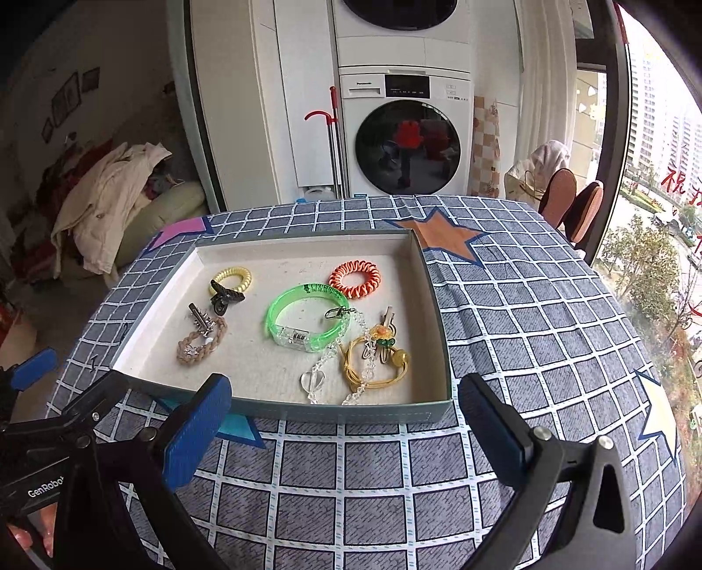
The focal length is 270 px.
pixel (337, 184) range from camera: 42.1 inches.
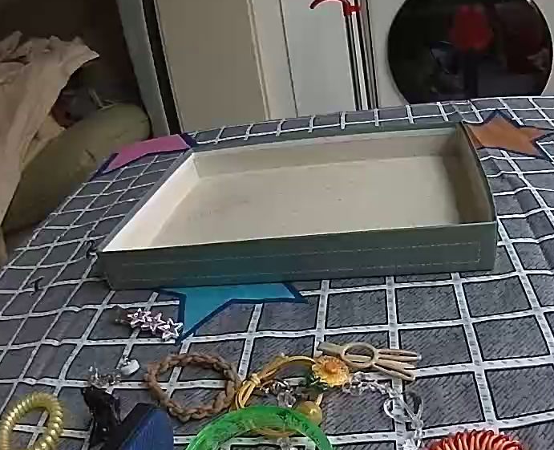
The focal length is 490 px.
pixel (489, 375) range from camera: 8.9 inches.
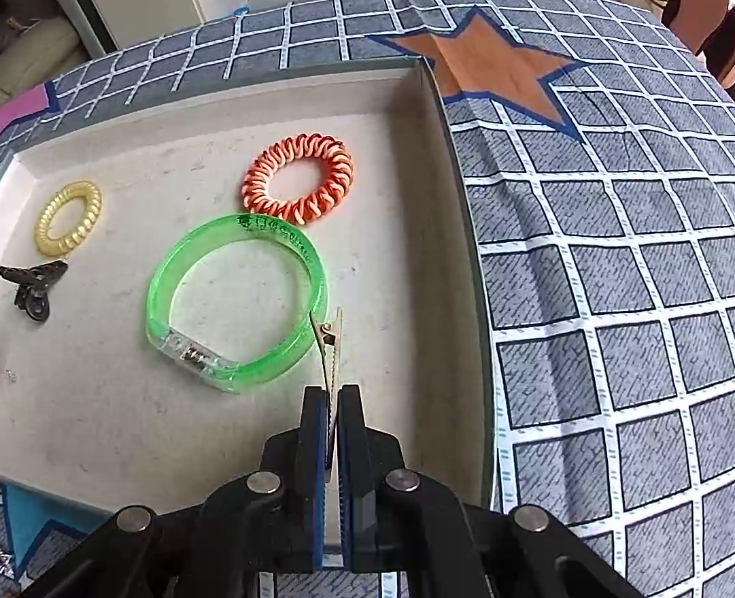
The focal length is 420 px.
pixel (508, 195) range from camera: 7.3 inches.
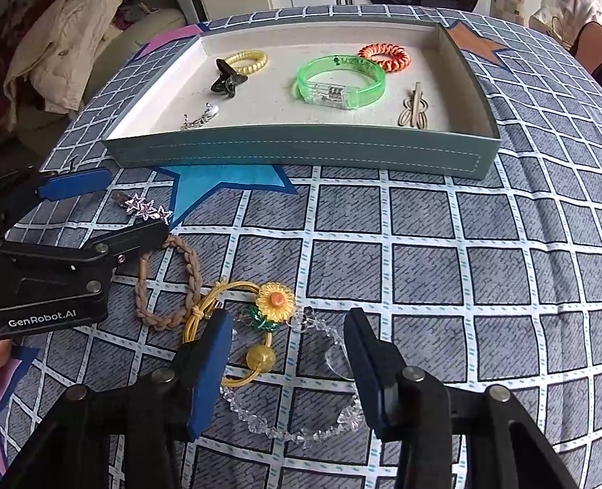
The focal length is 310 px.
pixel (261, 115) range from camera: 8.9 inches.
